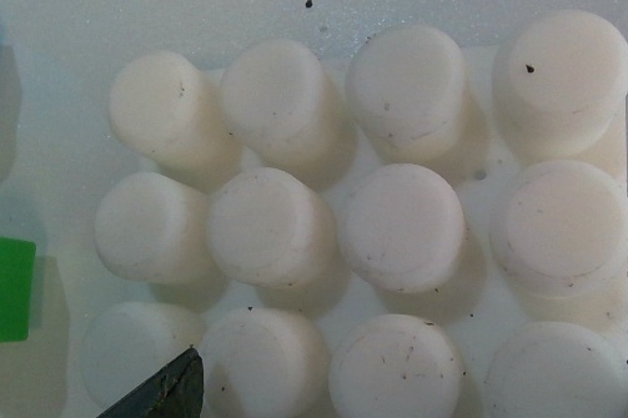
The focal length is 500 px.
How far laterally do the gripper fingers have to travel to be aligned with the green block seen at 3,261?
Left: 11.6 centimeters
Along the approach direction, how far must the gripper still advance to reach the green block seen at 3,261?
5.0 centimeters
